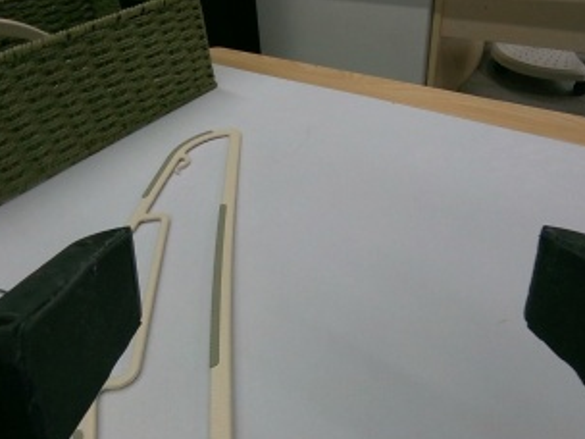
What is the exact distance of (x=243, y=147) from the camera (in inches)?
16.78

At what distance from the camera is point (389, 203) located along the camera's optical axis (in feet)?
1.104

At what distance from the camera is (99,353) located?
2.94 inches

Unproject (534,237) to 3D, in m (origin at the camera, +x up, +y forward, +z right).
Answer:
(-0.013, 0.291, 0.169)

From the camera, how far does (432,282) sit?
27.3 centimetres

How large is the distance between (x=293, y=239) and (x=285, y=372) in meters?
0.108

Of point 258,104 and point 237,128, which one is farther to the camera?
point 258,104

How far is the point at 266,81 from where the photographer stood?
0.543 metres

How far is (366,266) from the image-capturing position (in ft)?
0.949

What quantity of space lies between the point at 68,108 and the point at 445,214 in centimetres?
36.4

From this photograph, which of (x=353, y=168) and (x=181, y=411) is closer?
(x=181, y=411)

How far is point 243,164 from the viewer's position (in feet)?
1.317

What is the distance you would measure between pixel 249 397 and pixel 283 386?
0.020m

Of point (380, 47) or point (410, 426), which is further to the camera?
point (380, 47)

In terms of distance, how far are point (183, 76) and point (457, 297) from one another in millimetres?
397

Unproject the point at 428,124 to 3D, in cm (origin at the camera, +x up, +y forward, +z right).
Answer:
(9.6, 42.1, 13.7)

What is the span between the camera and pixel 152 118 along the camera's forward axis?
1.590ft
